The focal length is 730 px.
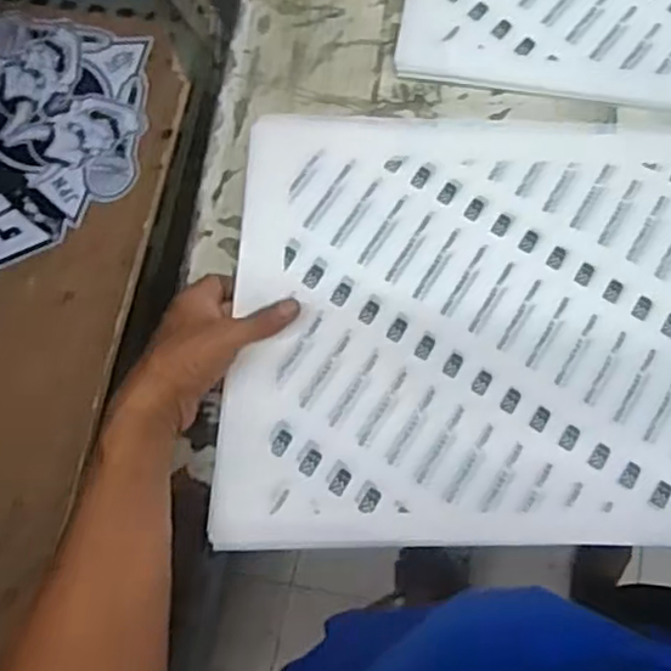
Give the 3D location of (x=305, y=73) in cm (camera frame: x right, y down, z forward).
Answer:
(-2.4, -23.0, 63.1)

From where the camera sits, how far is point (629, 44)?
0.560 metres

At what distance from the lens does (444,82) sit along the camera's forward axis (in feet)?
1.951

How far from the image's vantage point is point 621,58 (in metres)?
0.560

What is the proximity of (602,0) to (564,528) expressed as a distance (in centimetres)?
43.6

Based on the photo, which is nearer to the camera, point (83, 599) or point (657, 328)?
point (83, 599)

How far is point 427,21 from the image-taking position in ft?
1.939

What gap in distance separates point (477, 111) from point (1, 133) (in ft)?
1.243

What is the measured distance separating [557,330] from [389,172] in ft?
0.625

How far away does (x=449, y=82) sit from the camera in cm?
59.3

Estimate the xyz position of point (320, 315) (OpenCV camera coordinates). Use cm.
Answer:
(-0.8, -1.8, 58.6)

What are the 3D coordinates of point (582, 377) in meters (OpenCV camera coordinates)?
(0.193, 0.033, 0.549)

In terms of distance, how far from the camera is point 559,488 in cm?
54.2

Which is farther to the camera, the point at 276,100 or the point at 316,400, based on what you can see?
the point at 276,100

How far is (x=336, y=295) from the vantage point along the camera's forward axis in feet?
1.932

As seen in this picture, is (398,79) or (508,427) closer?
(508,427)

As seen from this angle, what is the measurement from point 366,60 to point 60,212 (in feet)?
0.899

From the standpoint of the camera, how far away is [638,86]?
1.831 feet

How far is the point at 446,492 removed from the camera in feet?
1.834

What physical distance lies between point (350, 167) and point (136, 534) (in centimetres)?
31.3

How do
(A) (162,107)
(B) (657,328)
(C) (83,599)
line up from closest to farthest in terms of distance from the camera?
(C) (83,599)
(B) (657,328)
(A) (162,107)

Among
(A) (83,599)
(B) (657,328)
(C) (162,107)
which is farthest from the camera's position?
(C) (162,107)

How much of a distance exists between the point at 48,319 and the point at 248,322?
159mm
